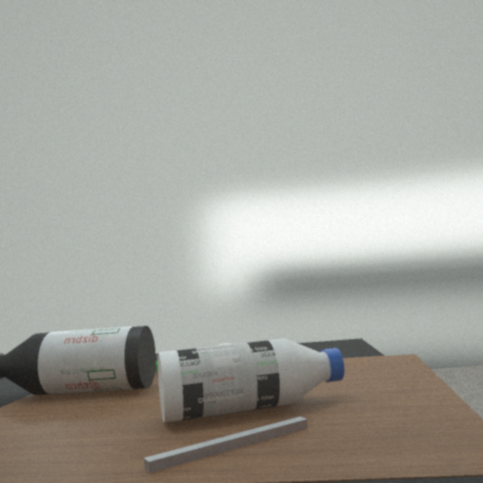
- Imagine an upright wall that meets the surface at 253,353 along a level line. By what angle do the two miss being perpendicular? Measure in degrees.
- 41 degrees
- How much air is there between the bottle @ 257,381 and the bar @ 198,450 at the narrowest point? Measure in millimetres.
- 46 millimeters
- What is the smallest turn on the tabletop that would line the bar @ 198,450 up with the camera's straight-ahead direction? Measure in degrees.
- 59 degrees
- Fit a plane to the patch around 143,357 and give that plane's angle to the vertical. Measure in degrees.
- 0 degrees
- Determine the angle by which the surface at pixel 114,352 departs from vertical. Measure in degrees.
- 19 degrees
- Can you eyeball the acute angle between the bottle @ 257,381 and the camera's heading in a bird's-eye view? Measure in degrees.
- 77 degrees
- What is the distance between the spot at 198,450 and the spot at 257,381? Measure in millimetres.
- 104 millimeters
